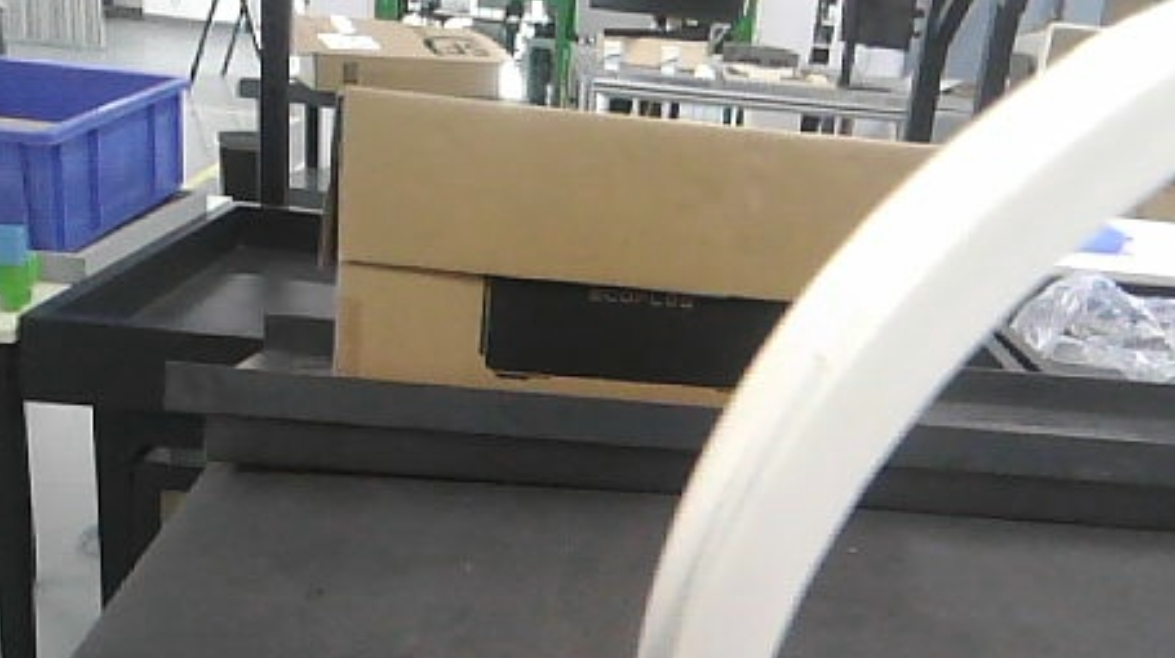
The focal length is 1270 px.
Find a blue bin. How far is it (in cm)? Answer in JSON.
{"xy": [52, 148], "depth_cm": 141.0}
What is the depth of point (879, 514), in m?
1.002
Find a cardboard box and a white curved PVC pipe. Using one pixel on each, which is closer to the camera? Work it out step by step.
Cardboard box: pixel (522, 246), depth ≈ 94.7 cm
White curved PVC pipe: pixel (1114, 117), depth ≈ 8.2 cm
Comparison: 8.2 < 94.7
Closer to the camera: white curved PVC pipe
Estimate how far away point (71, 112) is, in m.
1.723
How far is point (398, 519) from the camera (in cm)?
91.6
